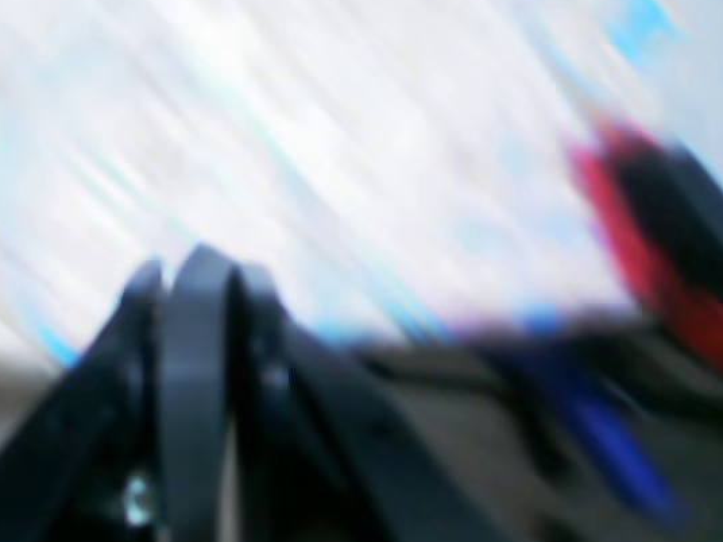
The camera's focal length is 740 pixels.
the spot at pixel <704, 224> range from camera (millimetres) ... 264
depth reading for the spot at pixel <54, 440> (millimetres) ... 73
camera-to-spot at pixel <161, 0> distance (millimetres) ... 198
